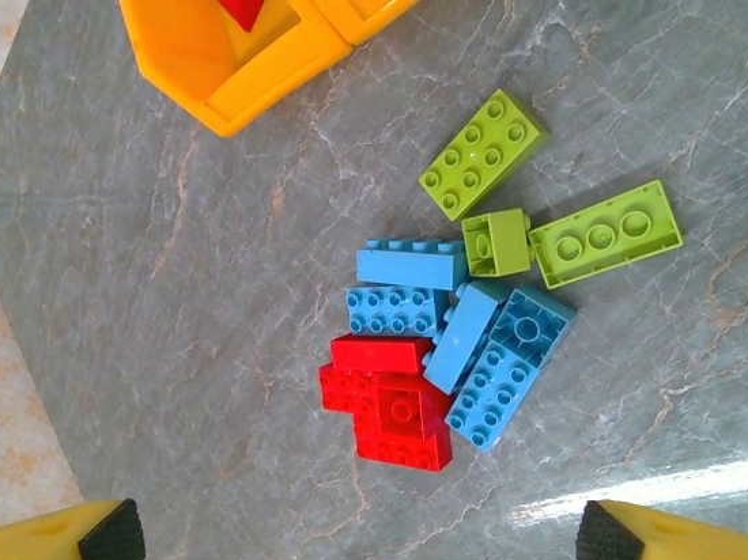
the small blue studded plastic brick at [380, 309] left or right of hand - right
the blue lego at [419, 264] forward distance from tips along the tool axis - 212 mm
sideways offset of the green brick at [630, 227] from fingertips - 129 mm to the right
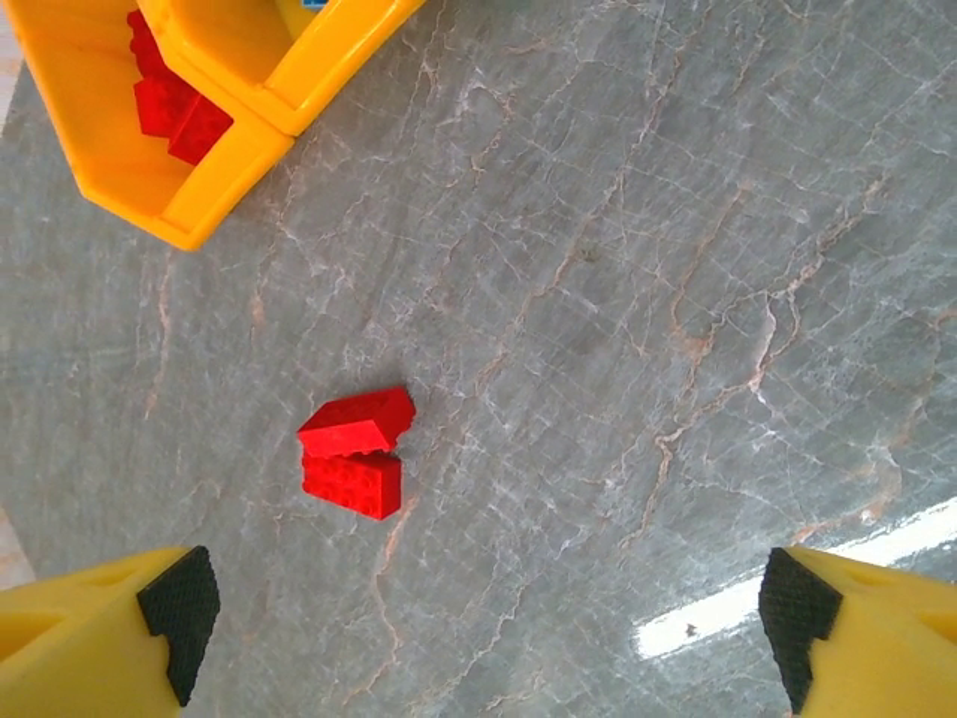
the red lego at [367, 422] left or right of hand - left
the red lego at [367, 422] forward distance from tips along the tool axis - 196 mm
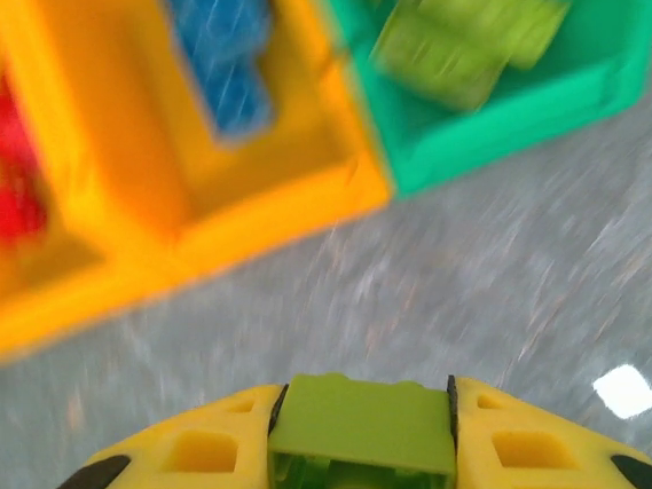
the small blue studded plastic brick at [218, 2] left or right of hand - left
the small blue studded plastic brick at [218, 2] forward distance from tips along the tool axis - 166 mm
